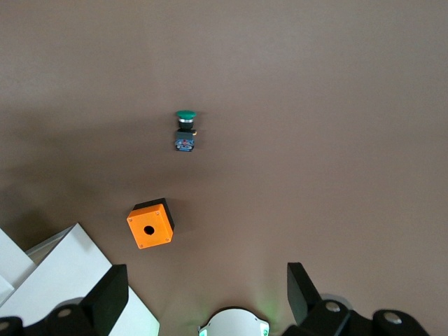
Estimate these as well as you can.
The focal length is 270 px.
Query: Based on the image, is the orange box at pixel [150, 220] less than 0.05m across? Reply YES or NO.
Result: NO.
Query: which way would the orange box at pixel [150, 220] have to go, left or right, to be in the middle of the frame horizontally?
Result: right
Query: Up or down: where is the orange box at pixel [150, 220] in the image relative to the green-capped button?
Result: down
